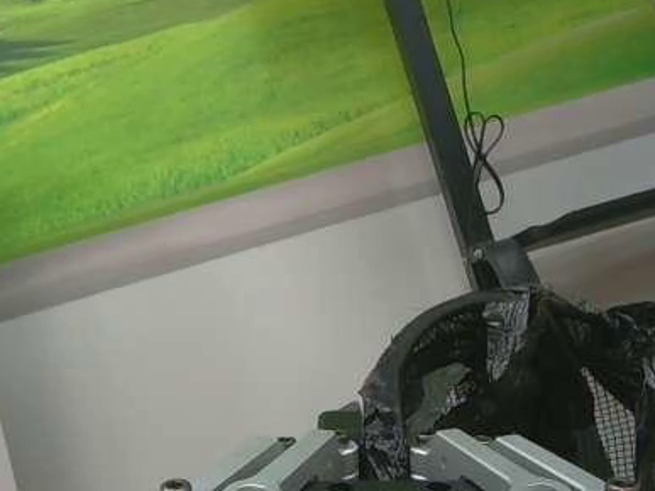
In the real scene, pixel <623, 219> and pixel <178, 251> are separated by 62.9 cm, point to point.
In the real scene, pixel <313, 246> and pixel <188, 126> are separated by 27.1 cm, point to point.
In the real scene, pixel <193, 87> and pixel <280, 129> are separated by 15.2 cm, point to point.
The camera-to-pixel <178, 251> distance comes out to 102.7 cm.
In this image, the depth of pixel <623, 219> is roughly 77.9 cm.
